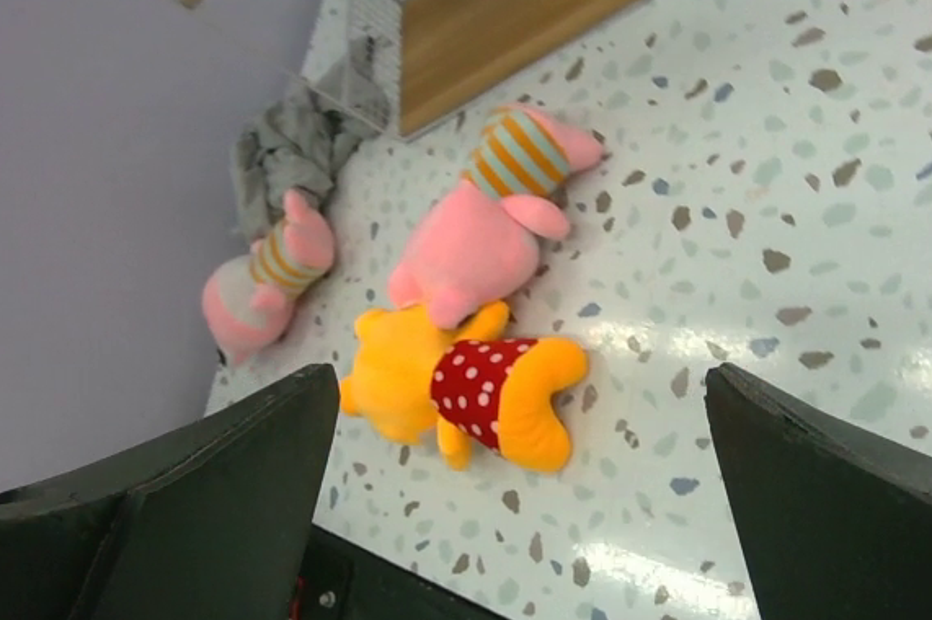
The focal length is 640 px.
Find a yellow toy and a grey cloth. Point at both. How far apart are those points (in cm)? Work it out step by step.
Yellow toy: at (421, 377), depth ≈ 47.7 cm
Grey cloth: at (299, 142), depth ≈ 73.3 cm
Difference in the image plane ≈ 29.9 cm
Depth difference = 73.3 − 47.7 = 25.6 cm
Distance = √(difference in the image plane² + depth difference²) = √(29.9² + 25.6²) = 39.4 cm
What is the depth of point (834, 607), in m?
0.088
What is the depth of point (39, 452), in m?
0.701
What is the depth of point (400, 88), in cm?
70.0
